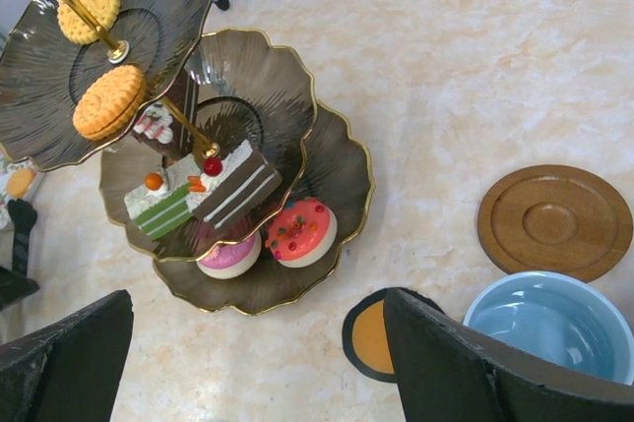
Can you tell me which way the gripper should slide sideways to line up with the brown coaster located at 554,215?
right
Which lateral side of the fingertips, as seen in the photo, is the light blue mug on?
right
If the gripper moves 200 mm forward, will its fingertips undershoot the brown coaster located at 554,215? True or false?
false
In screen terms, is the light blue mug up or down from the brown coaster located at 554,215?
down
